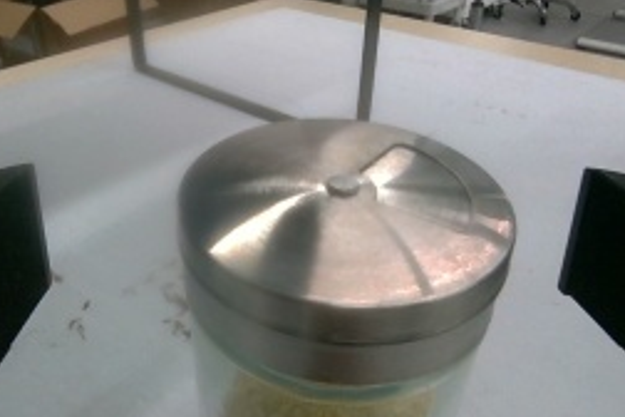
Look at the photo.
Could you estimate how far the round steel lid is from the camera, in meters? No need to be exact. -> Estimated at 0.07 m.
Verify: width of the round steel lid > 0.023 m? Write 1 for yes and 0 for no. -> 1
